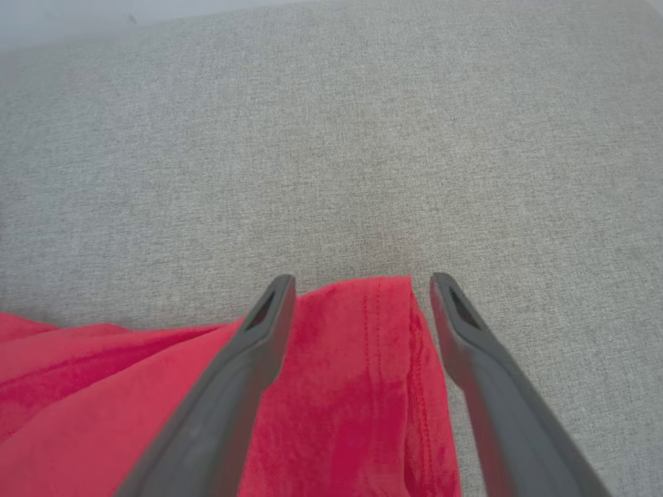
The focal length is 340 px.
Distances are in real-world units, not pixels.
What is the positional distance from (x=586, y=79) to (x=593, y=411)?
0.711 feet

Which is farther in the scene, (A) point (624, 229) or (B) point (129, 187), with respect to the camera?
(B) point (129, 187)

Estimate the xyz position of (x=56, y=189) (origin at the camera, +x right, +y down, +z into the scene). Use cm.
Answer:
(-16.4, -3.5, 22.3)

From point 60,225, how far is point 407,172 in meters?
0.205

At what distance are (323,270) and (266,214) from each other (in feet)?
0.155

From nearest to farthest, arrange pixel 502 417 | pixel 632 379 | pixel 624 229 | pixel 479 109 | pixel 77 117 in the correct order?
pixel 502 417, pixel 632 379, pixel 624 229, pixel 479 109, pixel 77 117

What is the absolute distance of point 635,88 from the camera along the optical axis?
214mm

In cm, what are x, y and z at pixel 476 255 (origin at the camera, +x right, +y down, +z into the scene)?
(8.0, 0.3, 17.8)

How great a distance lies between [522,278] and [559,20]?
218 mm

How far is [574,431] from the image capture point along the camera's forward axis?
0.471 feet

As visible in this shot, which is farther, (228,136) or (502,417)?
(228,136)

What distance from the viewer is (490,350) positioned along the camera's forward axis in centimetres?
7.3

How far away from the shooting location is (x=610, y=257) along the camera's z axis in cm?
17.1

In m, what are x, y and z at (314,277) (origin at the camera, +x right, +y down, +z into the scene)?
(-0.009, 0.015, 0.183)

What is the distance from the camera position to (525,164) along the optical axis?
0.196 metres

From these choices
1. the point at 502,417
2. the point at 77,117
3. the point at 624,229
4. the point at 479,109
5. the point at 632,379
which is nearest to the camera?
the point at 502,417

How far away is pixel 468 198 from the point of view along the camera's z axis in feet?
0.626

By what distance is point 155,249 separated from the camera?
200 millimetres

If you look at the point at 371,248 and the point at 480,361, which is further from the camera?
the point at 371,248

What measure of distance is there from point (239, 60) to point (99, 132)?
103 millimetres

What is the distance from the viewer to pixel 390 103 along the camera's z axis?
22.1cm

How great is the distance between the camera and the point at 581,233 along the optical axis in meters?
0.177

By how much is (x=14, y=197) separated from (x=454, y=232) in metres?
0.265
